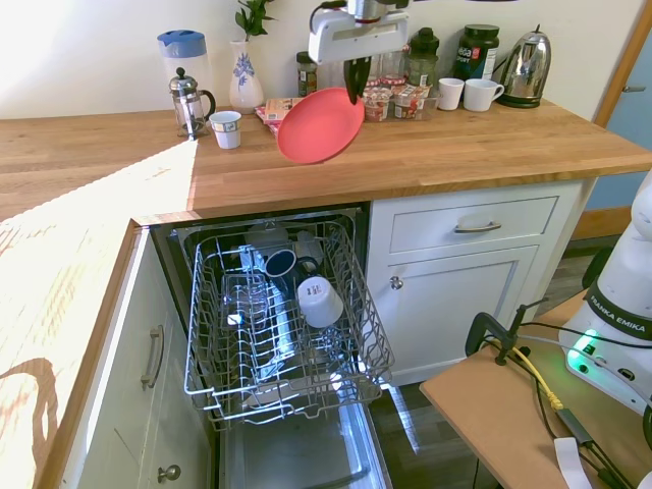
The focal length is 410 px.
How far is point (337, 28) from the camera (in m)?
0.696
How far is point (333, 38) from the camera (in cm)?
70.8
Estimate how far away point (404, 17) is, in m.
0.737
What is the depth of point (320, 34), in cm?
68.9
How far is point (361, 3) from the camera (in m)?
0.668
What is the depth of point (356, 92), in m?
0.814
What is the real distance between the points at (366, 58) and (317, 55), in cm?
11.1
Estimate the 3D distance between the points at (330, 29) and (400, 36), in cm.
15.5
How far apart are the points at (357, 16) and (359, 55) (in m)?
0.077
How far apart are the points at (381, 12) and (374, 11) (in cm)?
1.7
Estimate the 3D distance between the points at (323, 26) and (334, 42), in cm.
3.6
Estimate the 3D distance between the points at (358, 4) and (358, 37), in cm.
6.2
